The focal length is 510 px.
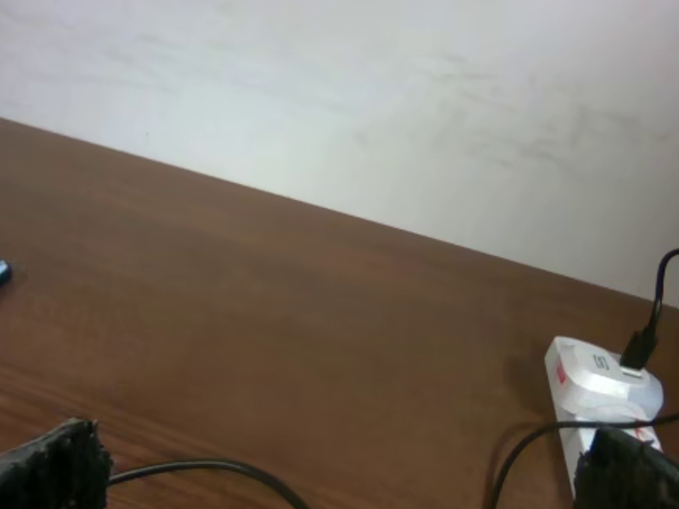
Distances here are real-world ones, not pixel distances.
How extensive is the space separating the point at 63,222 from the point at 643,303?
64.0 cm

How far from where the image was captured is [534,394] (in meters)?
0.401

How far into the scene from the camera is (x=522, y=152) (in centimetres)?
56.3

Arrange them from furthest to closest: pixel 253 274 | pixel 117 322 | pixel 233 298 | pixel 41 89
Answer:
pixel 41 89, pixel 253 274, pixel 233 298, pixel 117 322

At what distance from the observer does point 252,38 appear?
1.869ft

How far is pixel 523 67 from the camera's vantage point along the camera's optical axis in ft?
1.728

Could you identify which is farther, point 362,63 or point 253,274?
point 362,63

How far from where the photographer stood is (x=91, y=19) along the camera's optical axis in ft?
1.959

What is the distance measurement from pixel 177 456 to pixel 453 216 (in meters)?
0.429

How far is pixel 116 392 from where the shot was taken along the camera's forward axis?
315 mm

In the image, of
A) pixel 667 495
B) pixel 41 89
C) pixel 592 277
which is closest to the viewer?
pixel 667 495

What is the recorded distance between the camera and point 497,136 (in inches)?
22.08

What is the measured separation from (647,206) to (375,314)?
0.347 m

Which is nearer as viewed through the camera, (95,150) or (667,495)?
(667,495)

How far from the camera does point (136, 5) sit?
1.905ft

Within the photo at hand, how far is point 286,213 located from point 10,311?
31.2cm

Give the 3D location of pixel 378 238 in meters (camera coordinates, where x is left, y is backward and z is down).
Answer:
(-0.046, -0.596, -0.019)

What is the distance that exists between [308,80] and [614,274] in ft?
1.401

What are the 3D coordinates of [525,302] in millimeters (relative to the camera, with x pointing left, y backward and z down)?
(-198, -535, 51)

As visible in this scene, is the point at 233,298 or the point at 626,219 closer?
the point at 233,298

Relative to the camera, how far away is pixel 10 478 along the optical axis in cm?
7.0

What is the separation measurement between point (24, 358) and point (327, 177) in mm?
386

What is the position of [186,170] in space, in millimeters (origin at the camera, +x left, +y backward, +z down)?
(195, -651, -106)
